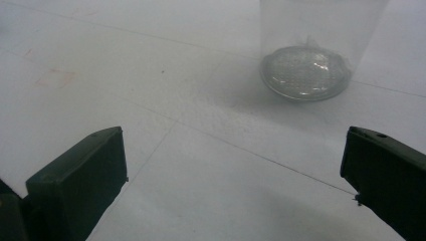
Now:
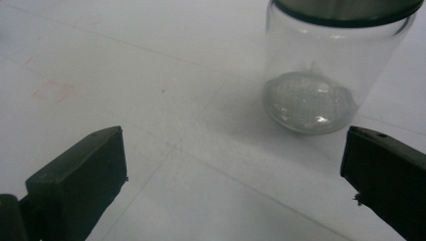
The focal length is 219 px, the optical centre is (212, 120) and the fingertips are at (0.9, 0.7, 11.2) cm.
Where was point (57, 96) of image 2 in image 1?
[59, 83]
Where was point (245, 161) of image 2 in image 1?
[246, 129]
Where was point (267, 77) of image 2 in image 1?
[264, 53]
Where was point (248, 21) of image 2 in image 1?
[243, 2]
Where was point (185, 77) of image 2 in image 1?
[184, 58]
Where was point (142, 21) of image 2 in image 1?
[138, 9]
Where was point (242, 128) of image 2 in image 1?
[242, 100]
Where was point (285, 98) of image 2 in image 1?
[283, 71]
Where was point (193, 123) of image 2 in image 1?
[193, 98]
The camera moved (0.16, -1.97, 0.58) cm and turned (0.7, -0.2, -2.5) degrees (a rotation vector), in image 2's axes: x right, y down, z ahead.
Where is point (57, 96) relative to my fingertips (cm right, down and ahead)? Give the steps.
In image 1: (59, 83)
Lens distortion: small
Corrected for the turn = (59, 83) rotated by (-0.7, 0.2, 2.5) degrees = (62, 79)
Parallax in y = 79 − 96 = -17 px
Pixels from centre = 79 − 120 = -41 px
Depth = (focal length × move down − pixels from centre × move ahead) ÷ parallax = (219 × (-1.97) − (-41) × 0.58) ÷ (-17) = (-431.43 − (-23.78)) ÷ (-17) = -407.65 ÷ (-17) = 24.0 cm
Right of the camera ≈ -17.2 cm
Down from the camera ≈ -2.6 cm
Offset = (right, down, depth) − fingertips = (-17.2, -2.6, 24.0) − (0.9, 0.7, 11.2) = (-18.1, -3.3, 12.8) cm
Between the fingers? no
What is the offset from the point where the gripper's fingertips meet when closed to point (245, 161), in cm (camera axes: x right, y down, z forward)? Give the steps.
In image 1: (246, 129)
Lens distortion: small
Corrected for the turn = (246, 129) rotated by (-0.7, 0.2, 2.5) degrees = (246, 133)
Parallax in y = 133 − 161 = -28 px
Pixels from centre = 133 − 120 = 13 px
Depth = (focal length × move down − pixels from centre × move ahead) ÷ parallax = (219 × (-1.97) − 13 × 0.58) ÷ (-28) = (-431.43 − 7.54) ÷ (-28) = -438.97 ÷ (-28) = 15.7 cm
Right of the camera = (x − centre x) × depth ÷ focal length = (245 − 212) × 15.7 ÷ 219 = 2.4 cm
Down from the camera = (y − centre y) × depth ÷ focal length = (161 − 120) × 15.7 ÷ 219 = 2.9 cm
Offset = (right, down, depth) − fingertips = (2.4, 2.9, 15.7) − (0.9, 0.7, 11.2) = (1.5, 2.2, 4.5) cm
Between the fingers? no
